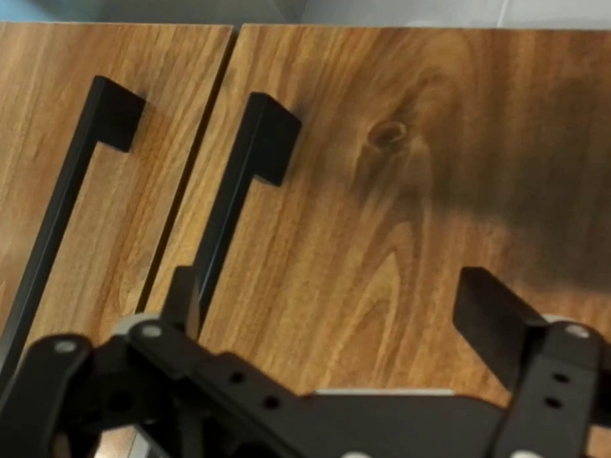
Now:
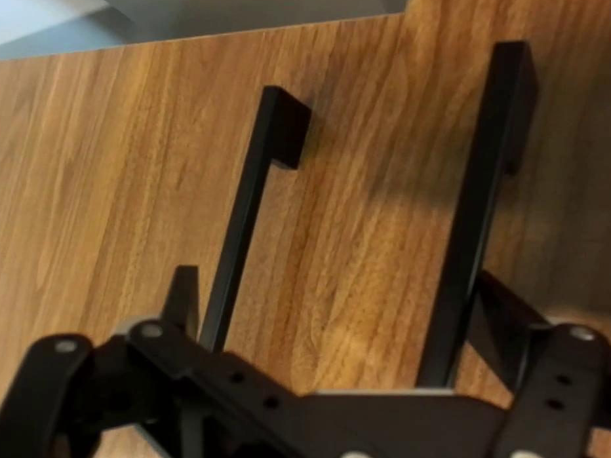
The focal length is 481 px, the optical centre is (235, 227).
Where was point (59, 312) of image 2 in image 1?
out of view
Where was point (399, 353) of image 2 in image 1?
hidden
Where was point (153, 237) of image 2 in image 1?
[9, 204]
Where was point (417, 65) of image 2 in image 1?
[225, 72]
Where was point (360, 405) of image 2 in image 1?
on the gripper
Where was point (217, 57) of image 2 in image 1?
[81, 43]
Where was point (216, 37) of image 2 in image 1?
[83, 24]
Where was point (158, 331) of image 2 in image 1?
on the gripper
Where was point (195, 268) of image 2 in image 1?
on the gripper
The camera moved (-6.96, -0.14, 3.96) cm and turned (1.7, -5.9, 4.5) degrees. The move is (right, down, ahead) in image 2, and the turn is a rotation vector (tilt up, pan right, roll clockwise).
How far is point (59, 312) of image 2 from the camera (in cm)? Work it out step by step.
Same point in image 1: out of view, so can't triangulate
Estimated depth: about 35.5 cm
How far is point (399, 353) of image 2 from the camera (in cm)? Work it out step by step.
Same point in image 1: hidden, so can't triangulate
Estimated depth: about 20.5 cm
